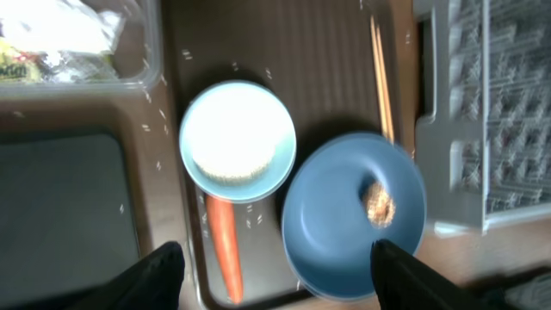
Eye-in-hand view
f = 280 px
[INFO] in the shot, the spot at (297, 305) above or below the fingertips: Below
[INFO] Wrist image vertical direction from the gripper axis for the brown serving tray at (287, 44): Up
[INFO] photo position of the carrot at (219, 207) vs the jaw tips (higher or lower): Higher
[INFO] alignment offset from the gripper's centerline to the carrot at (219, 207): Left: 6.3 cm, down: 11.0 cm
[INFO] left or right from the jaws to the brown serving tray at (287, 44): Right
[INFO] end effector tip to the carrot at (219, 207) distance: 21.6 cm
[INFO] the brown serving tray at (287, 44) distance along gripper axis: 30.0 cm
